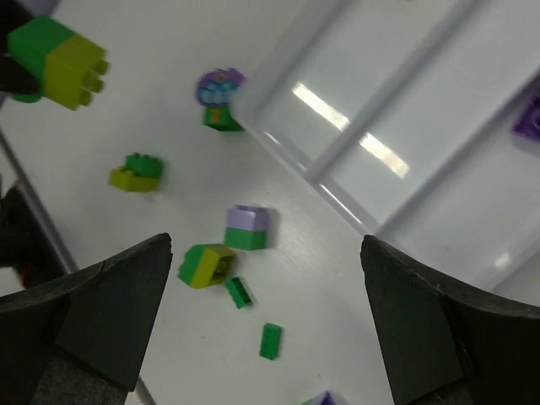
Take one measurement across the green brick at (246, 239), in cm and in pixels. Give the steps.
Real size ~ 4.2 cm
Endpoints: (224, 237), (265, 242)
Apparent size = sqrt((265 - 224)**2 + (242 - 237)**2) = 41 px
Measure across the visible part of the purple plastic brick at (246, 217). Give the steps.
Real size ~ 4.2 cm
Endpoints: (227, 216), (268, 220)
Apparent size = sqrt((268 - 227)**2 + (220 - 216)**2) = 41 px
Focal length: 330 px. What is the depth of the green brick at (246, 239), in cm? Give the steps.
Distance = focal length * real size / apparent size = 330 * 4.2 / 41 = 33.8 cm
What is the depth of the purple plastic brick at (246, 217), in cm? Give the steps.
Distance = focal length * real size / apparent size = 330 * 4.2 / 41 = 33.8 cm
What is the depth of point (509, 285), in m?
0.255
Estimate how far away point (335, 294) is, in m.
0.313
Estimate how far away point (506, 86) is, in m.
0.262
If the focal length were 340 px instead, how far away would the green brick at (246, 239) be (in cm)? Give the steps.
Distance = focal length * real size / apparent size = 340 * 4.2 / 41 = 34.8 cm
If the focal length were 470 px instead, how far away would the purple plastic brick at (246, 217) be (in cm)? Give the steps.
Distance = focal length * real size / apparent size = 470 * 4.2 / 41 = 48.1 cm
